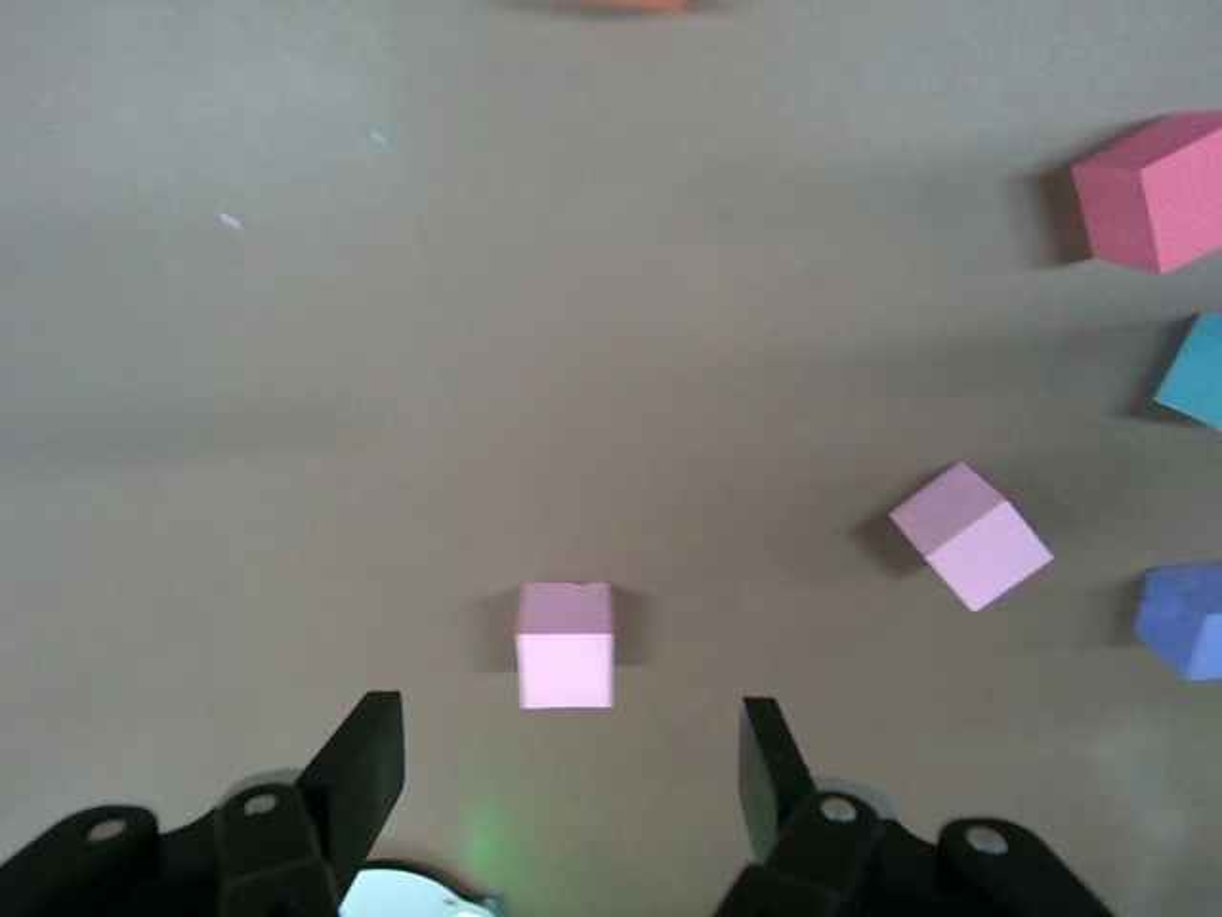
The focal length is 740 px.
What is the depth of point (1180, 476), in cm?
51.8
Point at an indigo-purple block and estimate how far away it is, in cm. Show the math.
Position in the image: (1177, 625)
Opposite edges: (1178, 566), (1178, 669)
Size in the image = 669 - 566 = 103 px
Actual size ≈ 7.5 cm
Distance from the camera = focal length · actual size / size in the image = 740 · 7.5 / 103 = 53.9 cm
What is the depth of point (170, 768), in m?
0.588
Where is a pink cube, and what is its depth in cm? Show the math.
Position in the image: (566, 629)
Opposite edges: (565, 583), (565, 707)
Size in the image = 707 - 583 = 124 px
Actual size ≈ 8.4 cm
Distance from the camera = focal length · actual size / size in the image = 740 · 8.4 / 124 = 50.1 cm
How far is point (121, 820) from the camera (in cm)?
10.3
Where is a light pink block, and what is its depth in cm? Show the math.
Position in the image: (957, 520)
Opposite edges: (928, 484), (1013, 585)
Size in the image = √((1013 - 928)² + (585 - 484)²) = 132 px
Actual size ≈ 8.3 cm
Distance from the camera = focal length · actual size / size in the image = 740 · 8.3 / 132 = 46.5 cm
